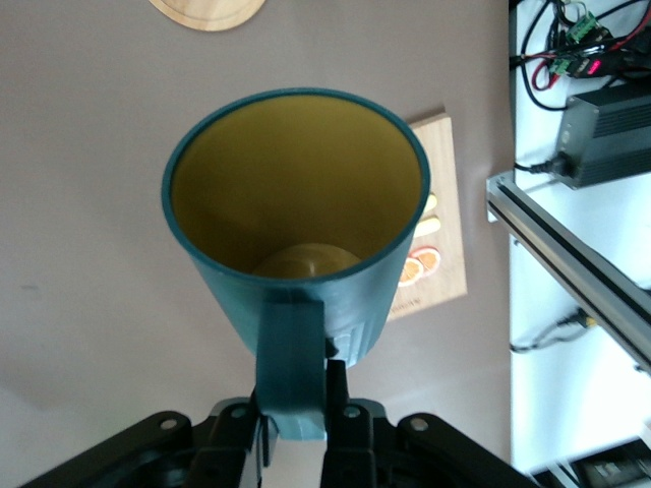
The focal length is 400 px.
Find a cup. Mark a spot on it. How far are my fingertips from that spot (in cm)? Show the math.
Where the fingertips would meet: pixel (304, 397), depth: about 16.4 cm
Cup: pixel (295, 190), depth: about 16.7 cm
Ahead = object depth - fingertip depth = 16.7 - 16.4 = 0.3 cm
Right of the fingertips: about -0.4 cm
Down from the fingertips: about -8.7 cm
Total distance = sqrt(ahead^2 + right^2 + down^2) = sqrt(0.3^2 + (-0.4)^2 + (-8.7)^2) = 8.7 cm
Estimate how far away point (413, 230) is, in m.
0.108
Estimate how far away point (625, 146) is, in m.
0.520
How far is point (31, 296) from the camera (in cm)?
53.5
